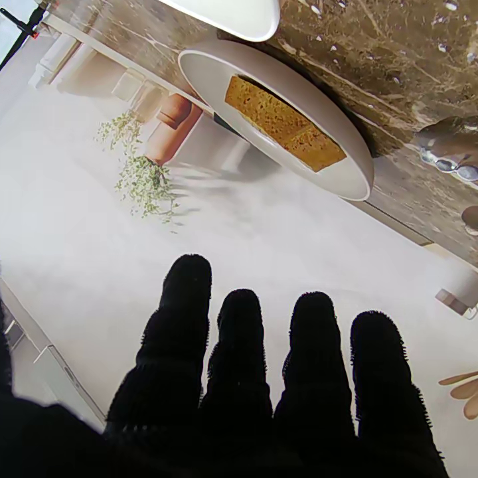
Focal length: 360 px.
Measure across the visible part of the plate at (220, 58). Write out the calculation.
Real size ≈ 20.1 cm
Opposite edges: (192, 48), (372, 180)
Size in the image = √((372 − 192)² + (180 − 48)²) = 223 px
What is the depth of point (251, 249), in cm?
70.8
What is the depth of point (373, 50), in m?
0.220
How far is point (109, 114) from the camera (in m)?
0.882
